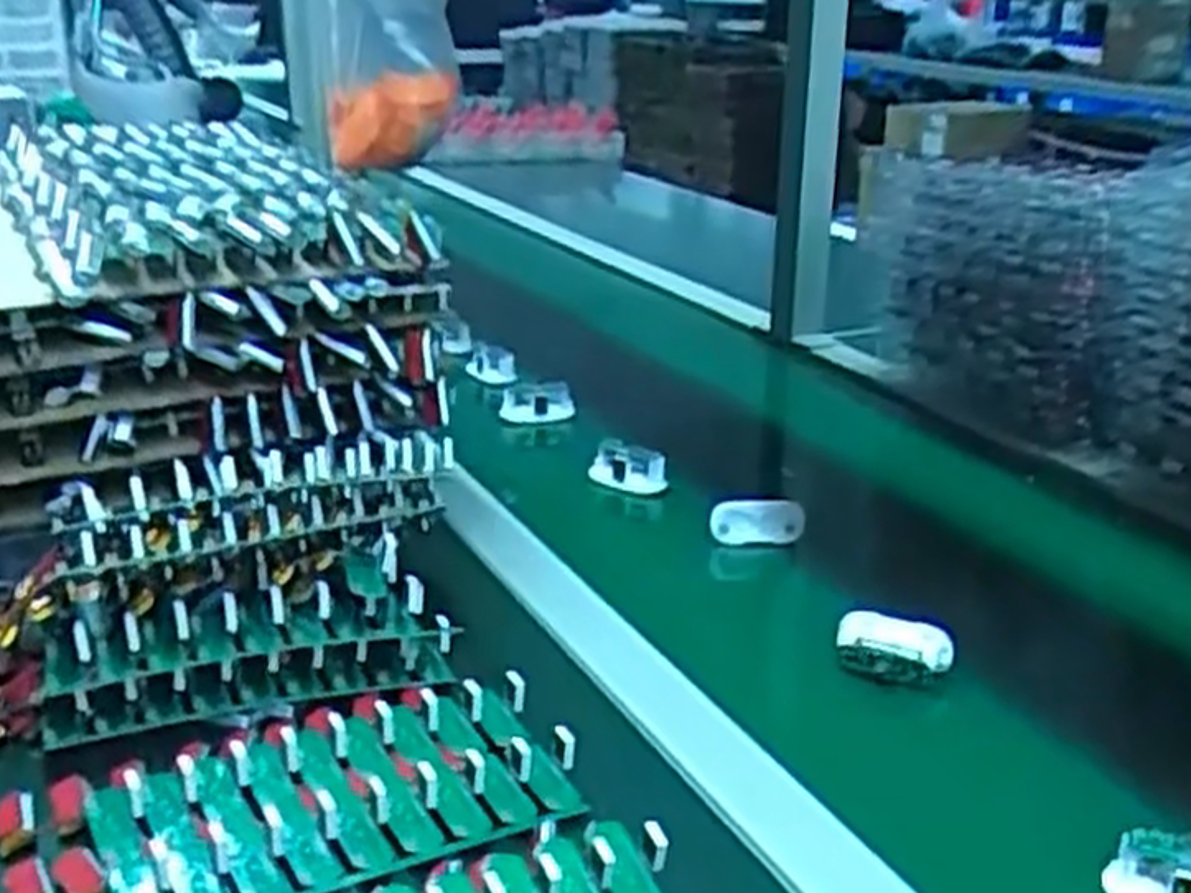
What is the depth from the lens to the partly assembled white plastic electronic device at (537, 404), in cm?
105.2
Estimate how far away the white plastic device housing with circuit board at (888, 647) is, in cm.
67.5
